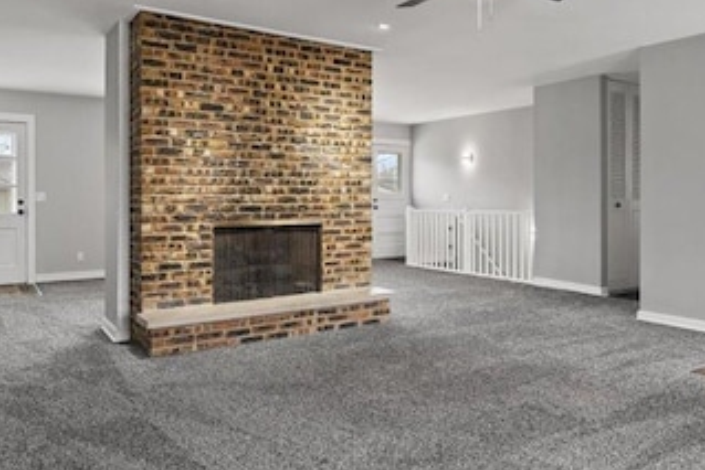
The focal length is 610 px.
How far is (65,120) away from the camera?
7.63 m

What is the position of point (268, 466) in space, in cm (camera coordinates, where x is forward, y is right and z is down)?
(249, -33, 92)

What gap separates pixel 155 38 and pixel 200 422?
108 inches

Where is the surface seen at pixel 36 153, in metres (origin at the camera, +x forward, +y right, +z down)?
(7.47, -3.83, -1.01)

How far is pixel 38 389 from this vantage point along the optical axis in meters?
3.49

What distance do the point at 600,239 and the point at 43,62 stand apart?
19.4 ft

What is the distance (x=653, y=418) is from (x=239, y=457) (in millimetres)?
1975

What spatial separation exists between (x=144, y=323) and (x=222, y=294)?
73cm

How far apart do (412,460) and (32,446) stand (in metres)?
1.62

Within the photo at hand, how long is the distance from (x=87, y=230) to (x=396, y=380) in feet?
18.7

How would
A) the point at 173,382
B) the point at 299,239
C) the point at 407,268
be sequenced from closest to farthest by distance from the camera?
the point at 173,382 < the point at 299,239 < the point at 407,268

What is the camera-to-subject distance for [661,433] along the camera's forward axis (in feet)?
9.25

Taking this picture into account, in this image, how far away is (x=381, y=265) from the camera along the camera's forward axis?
9.30 metres

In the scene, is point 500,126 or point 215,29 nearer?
point 215,29

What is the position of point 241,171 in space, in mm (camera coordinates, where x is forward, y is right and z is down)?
(4730, -847, -504)

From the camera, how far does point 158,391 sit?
11.3 ft

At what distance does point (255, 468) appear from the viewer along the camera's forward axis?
247 centimetres

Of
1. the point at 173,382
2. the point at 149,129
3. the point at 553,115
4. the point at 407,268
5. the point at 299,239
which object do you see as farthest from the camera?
the point at 407,268

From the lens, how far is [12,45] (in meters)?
5.21

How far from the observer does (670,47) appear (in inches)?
200

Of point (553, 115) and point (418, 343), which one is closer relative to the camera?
point (418, 343)

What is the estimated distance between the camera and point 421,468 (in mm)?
2465

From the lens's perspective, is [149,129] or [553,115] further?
[553,115]
